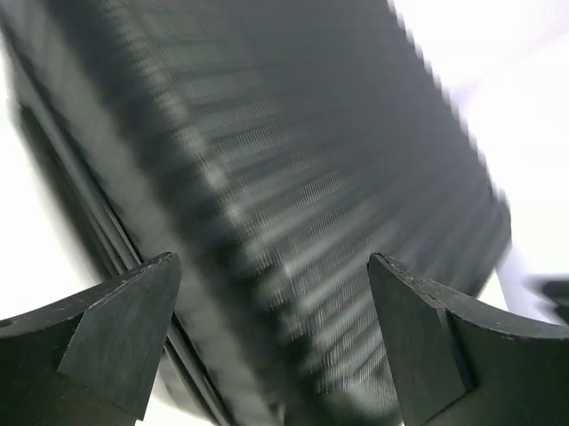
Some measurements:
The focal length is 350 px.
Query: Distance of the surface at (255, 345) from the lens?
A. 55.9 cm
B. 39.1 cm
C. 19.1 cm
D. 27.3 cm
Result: C.
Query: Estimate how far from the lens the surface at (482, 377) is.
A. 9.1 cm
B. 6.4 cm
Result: B.
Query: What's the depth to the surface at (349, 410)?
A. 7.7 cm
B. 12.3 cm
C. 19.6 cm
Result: C.
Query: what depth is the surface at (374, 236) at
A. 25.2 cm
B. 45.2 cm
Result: A.
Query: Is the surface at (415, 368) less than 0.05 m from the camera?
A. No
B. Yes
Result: A.
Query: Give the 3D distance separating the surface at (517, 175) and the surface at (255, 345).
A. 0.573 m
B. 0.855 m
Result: B.
